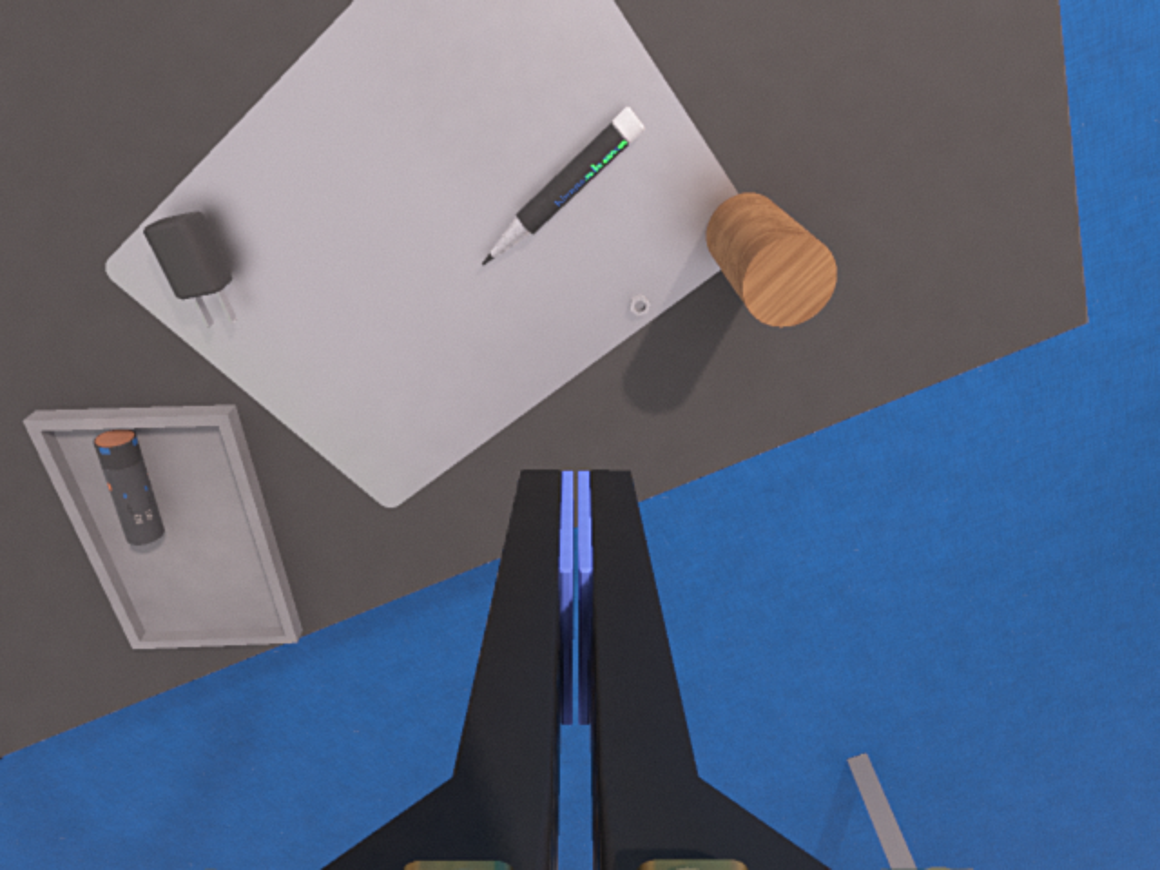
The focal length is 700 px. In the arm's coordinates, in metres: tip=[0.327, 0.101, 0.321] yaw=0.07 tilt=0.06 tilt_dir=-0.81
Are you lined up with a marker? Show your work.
Marker: at (570, 180)
Where the gripper would land: (552, 159)
Error right in the picture: about 0.008 m
Error up in the picture: about -0.008 m
Picture right, in the arm's axes = (cos(yaw), sin(yaw)) = (cos(0.07), sin(0.07)) = (0.998, 0.070)
Picture up, in the arm's axes = (-sin(yaw), cos(yaw)) = (-0.070, 0.998)
Move = error right * picture right + error up * picture up = 0.008 * (0.998, 0.070) + (-0.008) * (-0.070, 0.998) = (0.009, -0.007) m
Target = tip + move = (0.327, 0.101) + (0.009, -0.007) = (0.336, 0.094) m
Distance to move = sqrt(0.009^2 + (-0.007)^2) = 0.011 m
Lined up (within 0.02 m)? 0.011 < 0.02, so yes
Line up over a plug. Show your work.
Plug: at (191, 260)
Where the gripper would land: (552, 159)
Error right in the picture: about -0.174 m
Error up in the picture: about -0.041 m
Picture right, in the arm's axes = (cos(yaw), sin(yaw)) = (cos(0.07), sin(0.07)) = (0.998, 0.070)
Picture up, in the arm's axes = (-sin(yaw), cos(yaw)) = (-0.070, 0.998)
Move = error right * picture right + error up * picture up = -0.174 * (0.998, 0.070) + (-0.041) * (-0.070, 0.998) = (-0.171, -0.053) m
Target = tip + move = (0.327, 0.101) + (-0.171, -0.053) = (0.156, 0.048) m
Distance to move = sqrt((-0.171)^2 + (-0.053)^2) = 0.179 m
Lined up to begin with (within 0.02 m)? 0.179 >= 0.02, so no
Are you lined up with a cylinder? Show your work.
Cylinder: at (771, 260)
Where the gripper would land: (552, 159)
Error right in the picture: about 0.090 m
Error up in the picture: about -0.027 m
Picture right, in the arm's axes = (cos(yaw), sin(yaw)) = (cos(0.07), sin(0.07)) = (0.998, 0.070)
Picture up, in the arm's axes = (-sin(yaw), cos(yaw)) = (-0.070, 0.998)
Move = error right * picture right + error up * picture up = 0.090 * (0.998, 0.070) + (-0.027) * (-0.070, 0.998) = (0.092, -0.021) m
Target = tip + move = (0.327, 0.101) + (0.092, -0.021) = (0.419, 0.080) m
Distance to move = sqrt(0.092^2 + (-0.021)^2) = 0.094 m
Lined up (within 0.02 m)? 0.094 >= 0.02, so no
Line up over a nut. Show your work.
Nut: at (637, 299)
Where the gripper would land: (552, 159)
Error right in the picture: about 0.044 m
Error up in the picture: about -0.071 m
Picture right, in the arm's axes = (cos(yaw), sin(yaw)) = (cos(0.07), sin(0.07)) = (0.998, 0.070)
Picture up, in the arm's axes = (-sin(yaw), cos(yaw)) = (-0.070, 0.998)
Move = error right * picture right + error up * picture up = 0.044 * (0.998, 0.070) + (-0.071) * (-0.070, 0.998) = (0.049, -0.068) m
Target = tip + move = (0.327, 0.101) + (0.049, -0.068) = (0.376, 0.033) m
Distance to move = sqrt(0.049^2 + (-0.068)^2) = 0.084 m
Lined up to begin with (within 0.02 m)? 0.084 >= 0.02, so no
